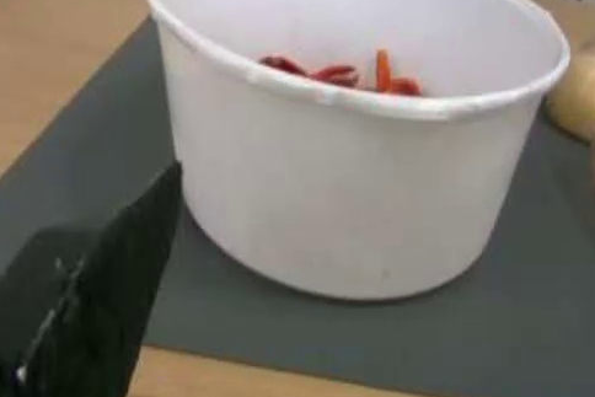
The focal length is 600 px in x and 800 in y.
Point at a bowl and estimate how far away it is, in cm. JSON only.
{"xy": [352, 101], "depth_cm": 22.5}
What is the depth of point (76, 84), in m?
0.411
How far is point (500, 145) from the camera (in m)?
0.273
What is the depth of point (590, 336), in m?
0.302
